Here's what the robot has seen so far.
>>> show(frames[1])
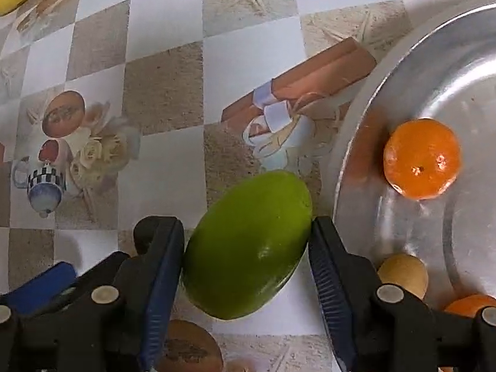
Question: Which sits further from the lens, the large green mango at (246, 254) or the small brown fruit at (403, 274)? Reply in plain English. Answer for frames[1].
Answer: Between the large green mango at (246, 254) and the small brown fruit at (403, 274), the one that lies farther from the camera is the small brown fruit.

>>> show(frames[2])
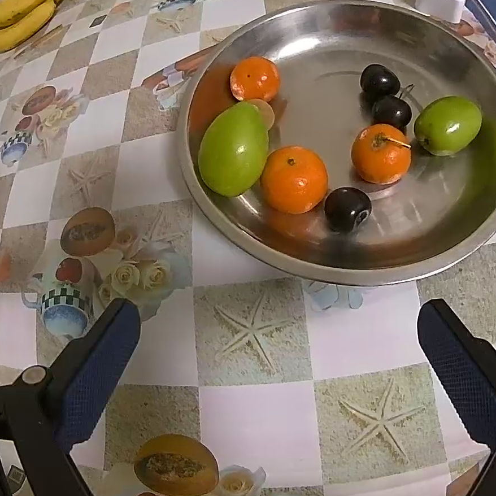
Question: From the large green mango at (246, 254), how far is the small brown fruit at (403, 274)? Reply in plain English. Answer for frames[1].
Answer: The real-world distance between the large green mango at (246, 254) and the small brown fruit at (403, 274) is approximately 3.3 inches.

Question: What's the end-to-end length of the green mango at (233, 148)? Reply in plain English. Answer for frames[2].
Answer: Physically, the green mango at (233, 148) is about 2.3 inches in length.

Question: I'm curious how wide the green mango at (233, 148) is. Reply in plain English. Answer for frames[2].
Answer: To fit around the green mango at (233, 148), the fingers should spread 1.5 inches.

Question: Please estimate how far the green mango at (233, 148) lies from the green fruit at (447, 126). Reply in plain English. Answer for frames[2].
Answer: The vector from the green mango at (233, 148) to the green fruit at (447, 126) has a length of 5.2 inches.

